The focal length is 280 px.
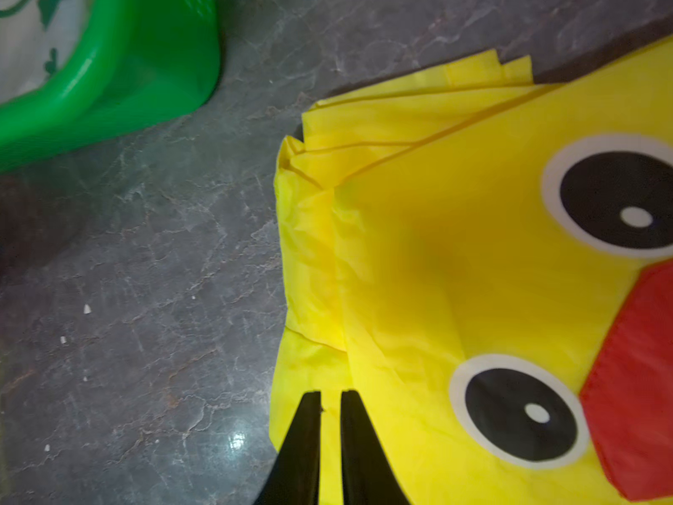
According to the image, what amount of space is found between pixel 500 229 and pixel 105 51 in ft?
0.595

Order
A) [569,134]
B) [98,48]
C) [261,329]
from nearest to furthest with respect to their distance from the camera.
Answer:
[98,48] < [569,134] < [261,329]

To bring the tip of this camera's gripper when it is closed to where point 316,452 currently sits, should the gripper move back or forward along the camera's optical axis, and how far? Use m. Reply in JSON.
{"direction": "back", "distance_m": 0.023}

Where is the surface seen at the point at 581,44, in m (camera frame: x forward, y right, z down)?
(0.141, 0.119, -0.094)

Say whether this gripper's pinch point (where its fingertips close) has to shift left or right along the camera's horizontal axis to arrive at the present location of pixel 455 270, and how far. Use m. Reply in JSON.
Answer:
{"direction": "right", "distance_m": 0.061}

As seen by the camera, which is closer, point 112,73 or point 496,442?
point 112,73

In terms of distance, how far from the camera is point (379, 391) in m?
0.153

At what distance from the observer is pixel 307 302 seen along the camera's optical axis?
16.8 cm

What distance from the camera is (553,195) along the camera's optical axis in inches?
5.20

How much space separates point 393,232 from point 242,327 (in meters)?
0.132

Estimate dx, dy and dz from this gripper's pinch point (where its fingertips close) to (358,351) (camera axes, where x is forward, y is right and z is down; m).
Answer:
(0.059, 0.014, 0.000)

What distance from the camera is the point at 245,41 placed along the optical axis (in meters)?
0.193

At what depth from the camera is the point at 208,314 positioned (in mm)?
216

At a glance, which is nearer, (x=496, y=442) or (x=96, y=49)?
(x=96, y=49)

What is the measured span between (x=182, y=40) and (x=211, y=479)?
0.941ft

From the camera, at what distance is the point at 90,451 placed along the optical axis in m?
0.265

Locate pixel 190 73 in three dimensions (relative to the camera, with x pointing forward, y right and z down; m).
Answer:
(0.167, -0.089, -0.101)

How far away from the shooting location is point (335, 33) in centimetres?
17.5

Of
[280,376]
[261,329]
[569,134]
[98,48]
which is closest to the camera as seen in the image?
[98,48]

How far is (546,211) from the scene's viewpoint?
13.3cm

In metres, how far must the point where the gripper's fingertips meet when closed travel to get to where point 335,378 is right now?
0.069

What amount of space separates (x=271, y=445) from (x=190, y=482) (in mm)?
90

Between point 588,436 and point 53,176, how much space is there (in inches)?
17.14

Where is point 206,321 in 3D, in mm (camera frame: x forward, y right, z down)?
(217, -101, 50)

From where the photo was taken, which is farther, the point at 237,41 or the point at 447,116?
the point at 237,41

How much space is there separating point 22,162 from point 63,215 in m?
0.063

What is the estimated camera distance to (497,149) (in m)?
0.134
